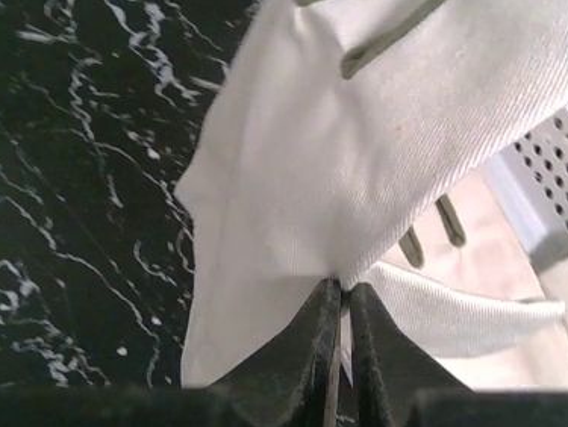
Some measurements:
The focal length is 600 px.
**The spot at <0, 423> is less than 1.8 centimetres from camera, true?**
no

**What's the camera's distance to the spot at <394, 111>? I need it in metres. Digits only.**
0.139

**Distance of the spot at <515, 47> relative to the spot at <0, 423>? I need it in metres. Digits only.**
0.118

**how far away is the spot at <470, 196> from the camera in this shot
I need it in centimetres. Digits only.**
40.3

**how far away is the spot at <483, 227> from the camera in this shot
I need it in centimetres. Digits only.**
39.5

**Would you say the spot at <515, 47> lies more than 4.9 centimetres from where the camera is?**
yes

